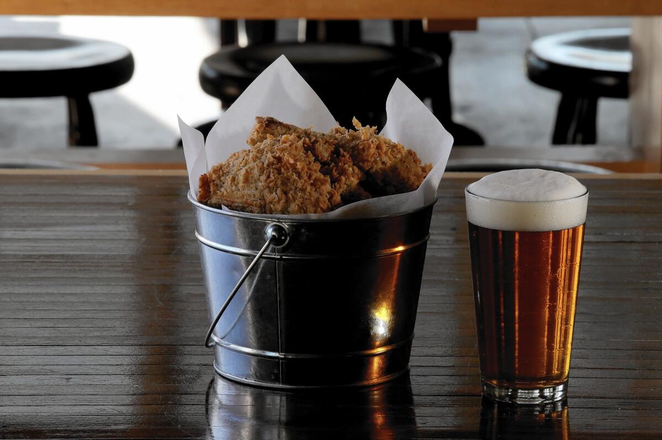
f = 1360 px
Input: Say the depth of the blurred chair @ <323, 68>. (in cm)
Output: around 216.2 cm
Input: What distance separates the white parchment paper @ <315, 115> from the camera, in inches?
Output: around 41.1 in
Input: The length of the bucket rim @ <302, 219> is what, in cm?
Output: around 16.1 cm
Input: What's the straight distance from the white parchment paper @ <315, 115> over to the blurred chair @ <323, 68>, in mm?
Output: around 1130 mm
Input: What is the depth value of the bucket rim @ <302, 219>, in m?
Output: around 0.893 m
